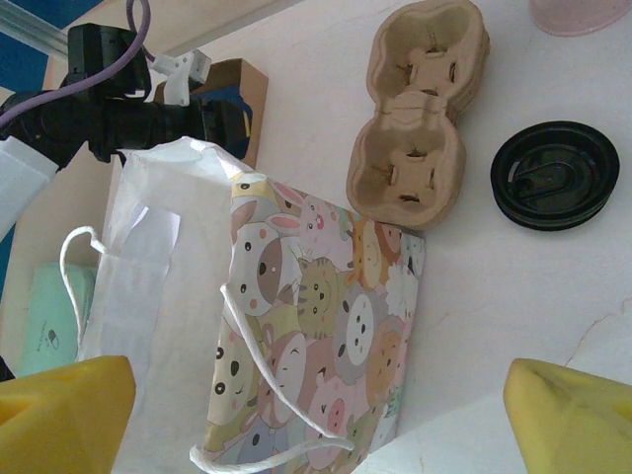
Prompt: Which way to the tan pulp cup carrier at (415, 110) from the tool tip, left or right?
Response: Right.

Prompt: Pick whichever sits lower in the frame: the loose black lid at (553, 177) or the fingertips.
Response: The fingertips.

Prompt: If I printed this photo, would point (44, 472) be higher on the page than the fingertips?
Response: No.

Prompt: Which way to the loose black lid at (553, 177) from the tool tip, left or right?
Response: Right.

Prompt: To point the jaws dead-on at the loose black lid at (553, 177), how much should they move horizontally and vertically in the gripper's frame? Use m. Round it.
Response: 0.20 metres right, 0.03 metres down.

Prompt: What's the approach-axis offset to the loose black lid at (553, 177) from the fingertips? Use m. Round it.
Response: ~0.25 metres.

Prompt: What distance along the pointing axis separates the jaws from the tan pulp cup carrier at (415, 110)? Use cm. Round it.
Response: ~30 centimetres.

